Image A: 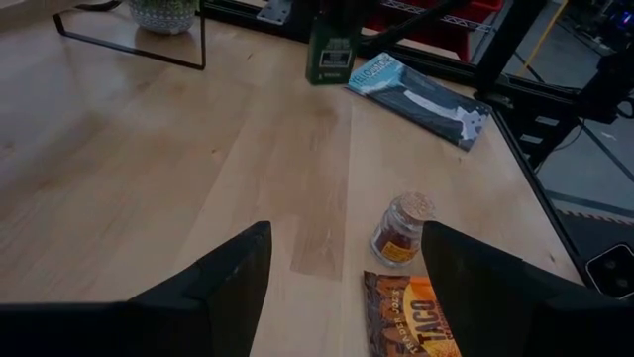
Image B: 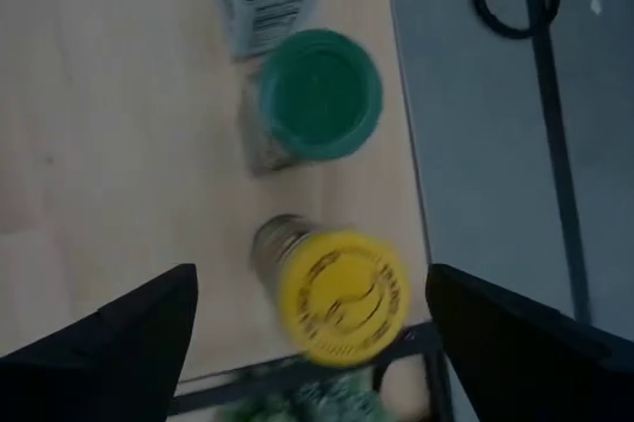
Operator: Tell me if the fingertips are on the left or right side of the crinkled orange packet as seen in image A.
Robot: left
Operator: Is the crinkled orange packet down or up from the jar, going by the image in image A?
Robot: down
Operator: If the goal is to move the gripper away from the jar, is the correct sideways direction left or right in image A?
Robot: left
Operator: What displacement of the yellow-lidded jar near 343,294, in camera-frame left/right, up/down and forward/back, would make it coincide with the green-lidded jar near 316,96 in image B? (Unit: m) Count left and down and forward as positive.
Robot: [+0.010, -0.069, -0.005]
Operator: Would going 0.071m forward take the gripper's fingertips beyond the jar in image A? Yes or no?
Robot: No
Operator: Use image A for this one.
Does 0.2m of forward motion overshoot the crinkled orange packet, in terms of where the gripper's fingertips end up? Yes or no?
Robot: Yes
